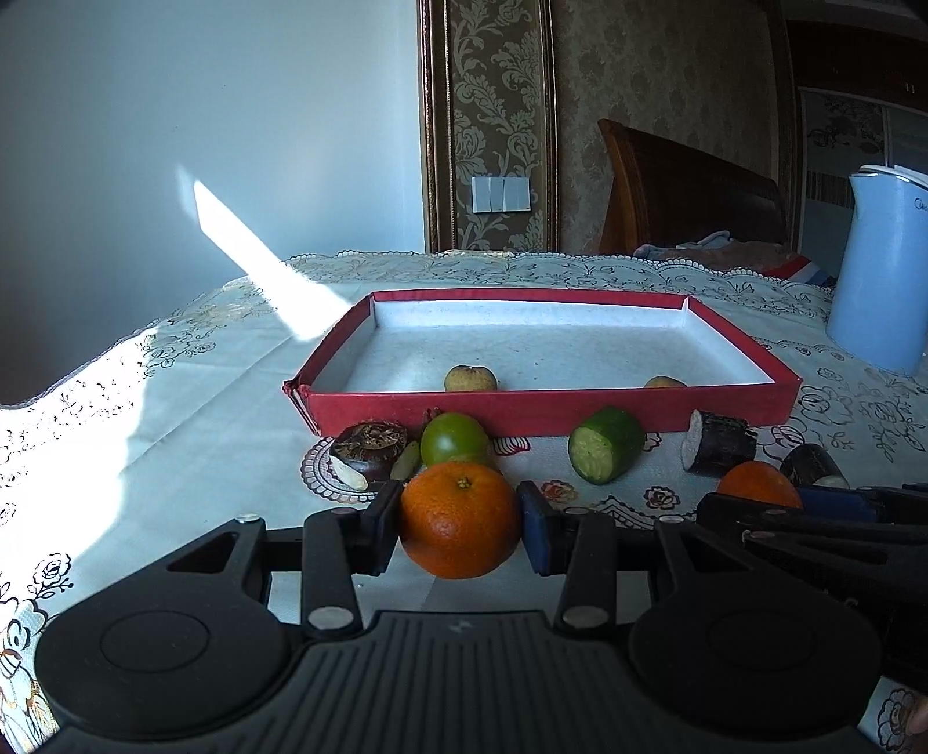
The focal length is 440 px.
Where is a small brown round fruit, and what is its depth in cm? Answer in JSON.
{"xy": [462, 378], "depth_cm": 25.2}
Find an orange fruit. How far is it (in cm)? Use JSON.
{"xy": [459, 511], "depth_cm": 12.3}
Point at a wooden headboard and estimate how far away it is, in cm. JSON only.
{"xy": [674, 195], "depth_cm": 127.1}
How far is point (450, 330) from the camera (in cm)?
38.8
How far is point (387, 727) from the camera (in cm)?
3.9
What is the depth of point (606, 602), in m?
0.063
